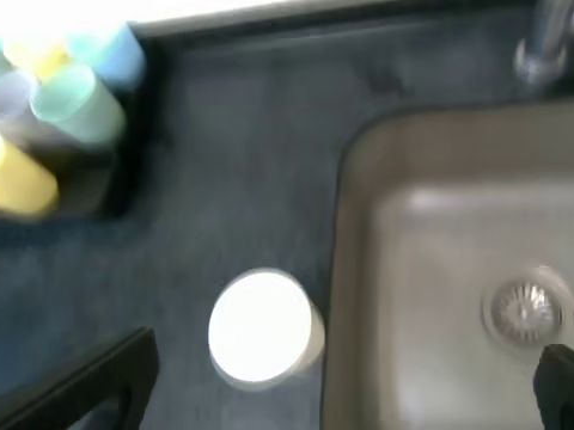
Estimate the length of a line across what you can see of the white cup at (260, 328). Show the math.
Real size ≈ 8.1 cm
Opposite edges: (209, 354), (312, 303)
Apparent size = √((312 - 209)² + (354 - 303)²) = 115 px
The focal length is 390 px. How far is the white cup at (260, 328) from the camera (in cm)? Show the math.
Depth = focal length · real size / apparent size = 390 · 8.1 / 115 = 27.5 cm
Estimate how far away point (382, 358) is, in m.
0.446
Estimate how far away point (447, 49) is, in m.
0.445
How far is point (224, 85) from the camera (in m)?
0.489
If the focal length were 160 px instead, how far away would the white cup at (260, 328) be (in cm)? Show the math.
Depth = focal length · real size / apparent size = 160 · 8.1 / 115 = 11.3 cm
